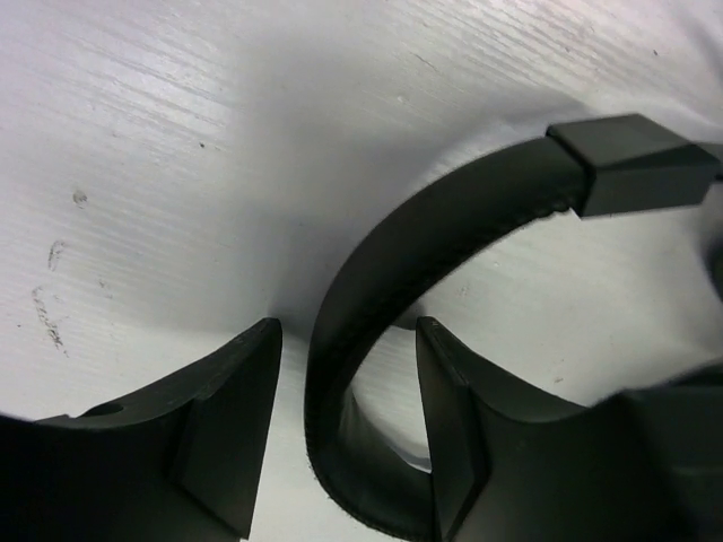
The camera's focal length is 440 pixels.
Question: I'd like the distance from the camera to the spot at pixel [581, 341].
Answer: 6.3 in

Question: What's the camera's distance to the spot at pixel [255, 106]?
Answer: 4.3 in

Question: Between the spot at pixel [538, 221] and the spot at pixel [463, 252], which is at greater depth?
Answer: the spot at pixel [538, 221]

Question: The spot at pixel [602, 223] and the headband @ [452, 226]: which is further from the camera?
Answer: the spot at pixel [602, 223]

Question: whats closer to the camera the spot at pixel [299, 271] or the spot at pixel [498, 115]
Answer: the spot at pixel [498, 115]

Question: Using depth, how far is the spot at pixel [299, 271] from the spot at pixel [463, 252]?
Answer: 2.2 in

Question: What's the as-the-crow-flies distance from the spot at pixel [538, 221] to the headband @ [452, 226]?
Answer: 1.8 in

